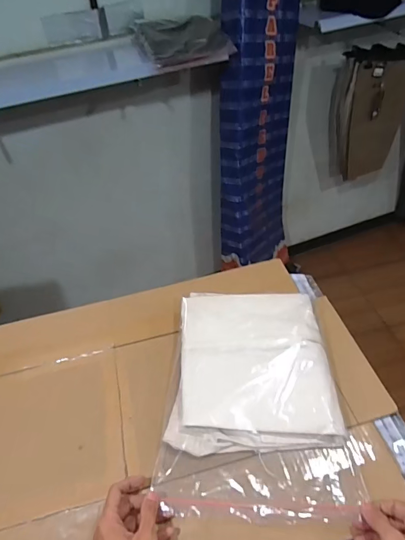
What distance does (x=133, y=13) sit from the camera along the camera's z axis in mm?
1448

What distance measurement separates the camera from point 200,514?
50.5 cm

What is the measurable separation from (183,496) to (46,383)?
321 mm

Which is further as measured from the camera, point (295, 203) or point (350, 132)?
point (295, 203)

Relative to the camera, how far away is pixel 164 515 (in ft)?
1.668

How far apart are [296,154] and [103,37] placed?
1077 mm

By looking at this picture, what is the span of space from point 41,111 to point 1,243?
1.922 ft

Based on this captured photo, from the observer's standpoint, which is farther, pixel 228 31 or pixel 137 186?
pixel 137 186

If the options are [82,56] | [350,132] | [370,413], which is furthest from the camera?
[350,132]

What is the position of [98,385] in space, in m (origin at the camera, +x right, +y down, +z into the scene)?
(-0.186, 0.206, 0.666)

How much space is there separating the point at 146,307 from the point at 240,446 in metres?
0.318

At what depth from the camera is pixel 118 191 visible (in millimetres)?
1773

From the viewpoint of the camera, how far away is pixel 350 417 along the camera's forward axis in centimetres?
58.6

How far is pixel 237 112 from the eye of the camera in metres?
1.460

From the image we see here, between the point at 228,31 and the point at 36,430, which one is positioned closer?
the point at 36,430

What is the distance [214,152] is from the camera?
1.795 metres

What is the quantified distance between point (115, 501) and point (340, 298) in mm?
1764

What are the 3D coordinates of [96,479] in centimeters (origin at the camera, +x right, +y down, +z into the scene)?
(-15.9, 31.4, 56.0)

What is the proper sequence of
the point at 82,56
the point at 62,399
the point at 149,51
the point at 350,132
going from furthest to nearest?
the point at 350,132
the point at 82,56
the point at 149,51
the point at 62,399

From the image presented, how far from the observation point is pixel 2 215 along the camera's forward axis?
5.256ft

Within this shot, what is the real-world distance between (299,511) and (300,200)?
1787 millimetres

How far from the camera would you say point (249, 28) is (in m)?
1.333

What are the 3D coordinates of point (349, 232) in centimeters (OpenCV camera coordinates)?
(88.0, -22.6, 222.6)
